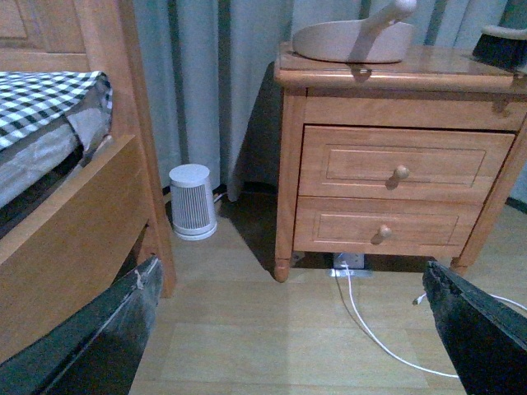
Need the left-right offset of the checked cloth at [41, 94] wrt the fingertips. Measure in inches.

10.9 in left

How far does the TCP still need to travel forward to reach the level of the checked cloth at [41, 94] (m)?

0.331 m

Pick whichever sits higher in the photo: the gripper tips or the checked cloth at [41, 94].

the checked cloth at [41, 94]

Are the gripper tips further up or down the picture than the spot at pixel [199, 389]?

up

